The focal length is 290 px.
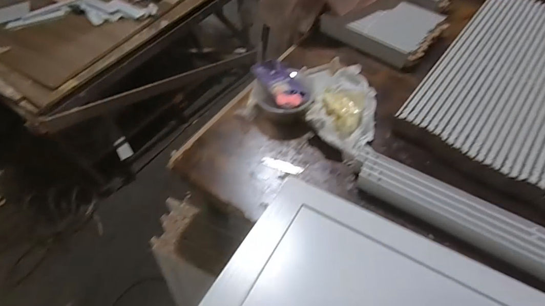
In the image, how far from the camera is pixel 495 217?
0.52m

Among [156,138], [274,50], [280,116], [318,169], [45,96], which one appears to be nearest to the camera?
[318,169]

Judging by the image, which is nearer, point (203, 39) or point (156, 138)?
point (156, 138)

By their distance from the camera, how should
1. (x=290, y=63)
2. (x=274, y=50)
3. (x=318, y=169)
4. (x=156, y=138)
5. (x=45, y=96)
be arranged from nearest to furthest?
(x=318, y=169)
(x=290, y=63)
(x=274, y=50)
(x=45, y=96)
(x=156, y=138)

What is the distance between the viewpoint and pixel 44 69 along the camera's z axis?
1.27 meters

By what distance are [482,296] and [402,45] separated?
0.61 m

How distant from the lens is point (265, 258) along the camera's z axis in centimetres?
50.8

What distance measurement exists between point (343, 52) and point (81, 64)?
3.796 ft

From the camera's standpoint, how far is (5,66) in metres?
1.30

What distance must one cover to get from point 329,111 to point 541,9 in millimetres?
669

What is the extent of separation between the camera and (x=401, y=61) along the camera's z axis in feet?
2.55

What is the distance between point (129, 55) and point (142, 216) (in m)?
0.95

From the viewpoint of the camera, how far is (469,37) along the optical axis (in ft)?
2.50

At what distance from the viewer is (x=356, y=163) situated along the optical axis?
65.1cm

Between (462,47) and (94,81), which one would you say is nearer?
(462,47)

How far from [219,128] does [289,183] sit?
231mm

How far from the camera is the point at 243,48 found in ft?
6.58

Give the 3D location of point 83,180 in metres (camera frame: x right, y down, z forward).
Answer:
(-0.993, 0.144, 1.545)

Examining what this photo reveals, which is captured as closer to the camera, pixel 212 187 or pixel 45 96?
pixel 212 187

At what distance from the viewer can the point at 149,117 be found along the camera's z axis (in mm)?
1818

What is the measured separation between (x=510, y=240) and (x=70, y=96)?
1.50m

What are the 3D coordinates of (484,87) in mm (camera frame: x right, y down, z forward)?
(491, -152, 679)

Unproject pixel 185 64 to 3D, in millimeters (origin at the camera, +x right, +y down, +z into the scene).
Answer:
(-655, -663, 2202)
